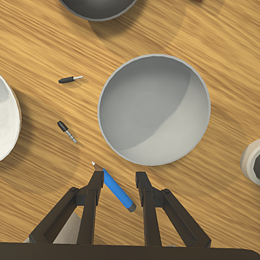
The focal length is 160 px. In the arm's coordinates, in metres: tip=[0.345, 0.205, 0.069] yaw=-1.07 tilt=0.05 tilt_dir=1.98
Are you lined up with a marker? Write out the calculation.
Marker: pixel (116, 189)
Where the gripper would land: (123, 143)
Offset right in the picture ≈ -0.011 m
Offset up in the picture ≈ -0.098 m
Picture right, in the arm's axes = (cos(yaw), sin(yaw)) = (cos(-1.07), sin(-1.07)) = (0.480, -0.877)
Picture up, in the arm's axes = (-sin(yaw), cos(yaw)) = (0.877, 0.480)
Move = offset right * picture right + offset up * picture up = -0.011 * (0.480, -0.877) + (-0.098) * (0.877, 0.480) = (-0.091, -0.037) m
New position = tip + move = (0.345, 0.205) + (-0.091, -0.037) = (0.254, 0.168) m
Length of the move = sqrt((-0.091)^2 + (-0.037)^2) = 0.098 m
Lined up (within 0.02 m)? 0.098 >= 0.02, so no
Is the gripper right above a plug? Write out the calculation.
Plug: pixel (66, 130)
Where the gripper would land: (123, 143)
Offset right in the picture ≈ -0.108 m
Offset up in the picture ≈ 0.016 m
Picture right, in the arm's axes = (cos(yaw), sin(yaw)) = (cos(-1.07), sin(-1.07)) = (0.480, -0.877)
Picture up, in the arm's axes = (-sin(yaw), cos(yaw)) = (0.877, 0.480)
Move = offset right * picture right + offset up * picture up = -0.108 * (0.480, -0.877) + 0.016 * (0.877, 0.480) = (-0.038, 0.102) m
New position = tip + move = (0.345, 0.205) + (-0.038, 0.102) = (0.307, 0.307) m
Length of the move = sqrt((-0.038)^2 + 0.102^2) = 0.109 m
Lined up (within 0.02 m)? 0.109 >= 0.02, so no
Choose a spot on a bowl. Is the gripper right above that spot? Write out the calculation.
Bowl: pixel (154, 109)
Where the gripper would land: (123, 143)
Offset right in the picture ≈ 0.053 m
Offset up in the picture ≈ 0.058 m
Picture right, in the arm's axes = (cos(yaw), sin(yaw)) = (cos(-1.07), sin(-1.07)) = (0.480, -0.877)
Picture up, in the arm's axes = (-sin(yaw), cos(yaw)) = (0.877, 0.480)
Move = offset right * picture right + offset up * picture up = 0.053 * (0.480, -0.877) + 0.058 * (0.877, 0.480) = (0.076, -0.019) m
New position = tip + move = (0.345, 0.205) + (0.076, -0.019) = (0.421, 0.186) m
Length of the move = sqrt(0.076^2 + (-0.019)^2) = 0.078 m
Lined up (within 0.02 m)? 0.078 >= 0.02, so no
